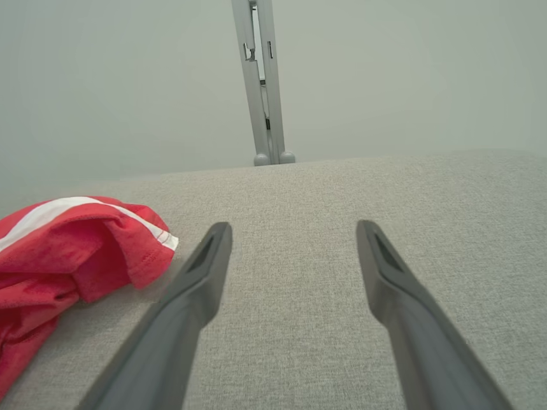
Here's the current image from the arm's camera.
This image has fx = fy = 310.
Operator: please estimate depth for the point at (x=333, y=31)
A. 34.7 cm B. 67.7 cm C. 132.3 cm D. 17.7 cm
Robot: B
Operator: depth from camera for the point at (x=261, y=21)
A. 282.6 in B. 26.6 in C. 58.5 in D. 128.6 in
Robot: B
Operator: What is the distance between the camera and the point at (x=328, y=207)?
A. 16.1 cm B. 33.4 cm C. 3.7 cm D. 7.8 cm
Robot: B
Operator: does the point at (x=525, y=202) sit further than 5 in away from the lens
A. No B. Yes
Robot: B
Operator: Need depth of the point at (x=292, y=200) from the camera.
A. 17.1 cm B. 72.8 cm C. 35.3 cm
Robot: C
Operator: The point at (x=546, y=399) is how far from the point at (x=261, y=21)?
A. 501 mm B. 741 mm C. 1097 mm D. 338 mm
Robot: B
